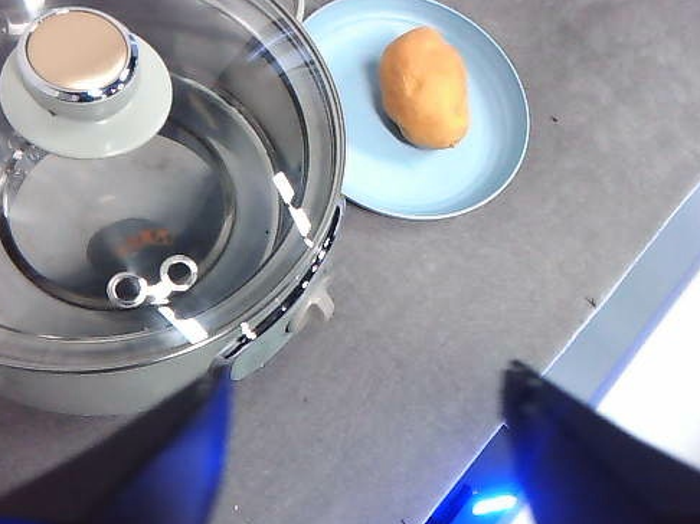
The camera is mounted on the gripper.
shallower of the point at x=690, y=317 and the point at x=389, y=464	the point at x=389, y=464
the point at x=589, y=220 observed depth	20.7 in
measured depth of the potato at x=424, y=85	18.4 in
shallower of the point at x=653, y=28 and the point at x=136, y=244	the point at x=136, y=244
